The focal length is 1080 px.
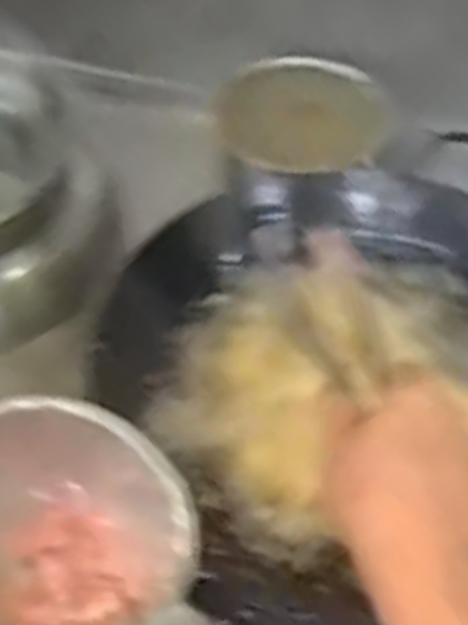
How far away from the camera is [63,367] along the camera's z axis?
47.26 inches

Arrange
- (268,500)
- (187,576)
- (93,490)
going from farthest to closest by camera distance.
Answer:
(268,500) > (93,490) > (187,576)

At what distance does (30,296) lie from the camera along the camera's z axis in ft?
3.83

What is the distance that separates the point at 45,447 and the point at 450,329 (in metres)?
0.44

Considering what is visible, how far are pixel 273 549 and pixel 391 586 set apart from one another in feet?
1.17

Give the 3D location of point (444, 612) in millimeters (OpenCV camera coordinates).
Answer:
(86, 123, 436)

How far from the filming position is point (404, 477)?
0.49 metres

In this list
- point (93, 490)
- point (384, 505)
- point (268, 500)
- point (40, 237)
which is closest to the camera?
point (384, 505)

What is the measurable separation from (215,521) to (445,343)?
305 mm

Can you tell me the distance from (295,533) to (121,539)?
186 mm

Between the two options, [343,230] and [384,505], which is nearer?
[384,505]

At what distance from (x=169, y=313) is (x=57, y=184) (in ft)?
0.70

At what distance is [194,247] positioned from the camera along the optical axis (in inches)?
36.55

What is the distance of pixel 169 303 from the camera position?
95.2cm

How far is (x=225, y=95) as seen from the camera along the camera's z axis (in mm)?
1200

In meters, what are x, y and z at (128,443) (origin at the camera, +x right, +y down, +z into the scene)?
(-0.069, 0.085, 0.698)

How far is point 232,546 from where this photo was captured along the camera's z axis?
0.80m

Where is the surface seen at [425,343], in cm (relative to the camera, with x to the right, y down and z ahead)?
(17.1, 2.8, 97.6)

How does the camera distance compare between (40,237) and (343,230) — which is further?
(40,237)

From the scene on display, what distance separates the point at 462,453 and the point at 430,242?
493mm

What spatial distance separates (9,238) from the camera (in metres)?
1.10

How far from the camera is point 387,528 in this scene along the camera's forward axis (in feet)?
1.57
